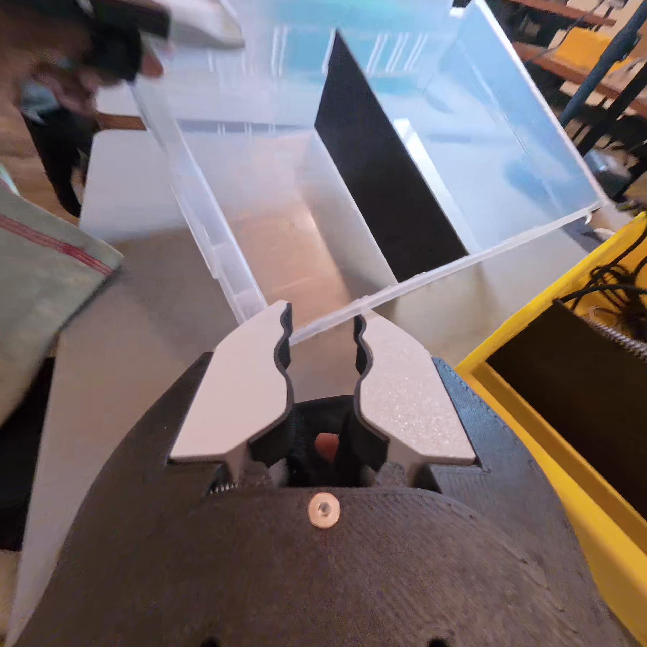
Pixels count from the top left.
### I need to know: is the spot at pixel (x=613, y=214) nearer the camera than the spot at pixel (x=561, y=454) is?
A) Yes B) No
B

### What is the depth value of the spot at pixel (x=609, y=157)?
A) 0.16 m B) 0.40 m C) 0.25 m D) 0.10 m
B

### Looking at this photo, would you say the spot at pixel (x=302, y=403) is nearer to the camera than the spot at pixel (x=446, y=109)?
A) No B) Yes
B

### Checking: how far is the spot at pixel (x=294, y=195) from my camera right now?
A) 0.47 m B) 0.90 m C) 0.25 m D) 1.73 m
C

